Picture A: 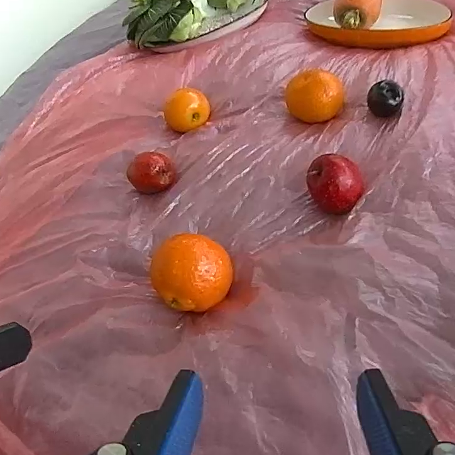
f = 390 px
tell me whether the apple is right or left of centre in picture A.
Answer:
right
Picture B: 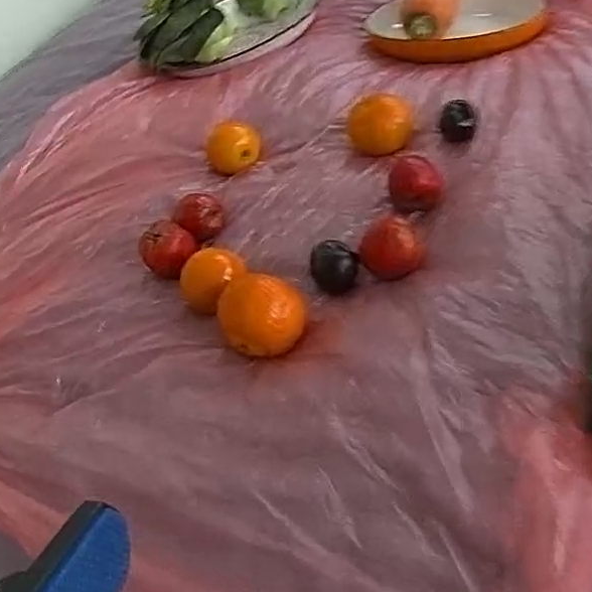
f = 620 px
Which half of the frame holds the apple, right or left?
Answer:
right
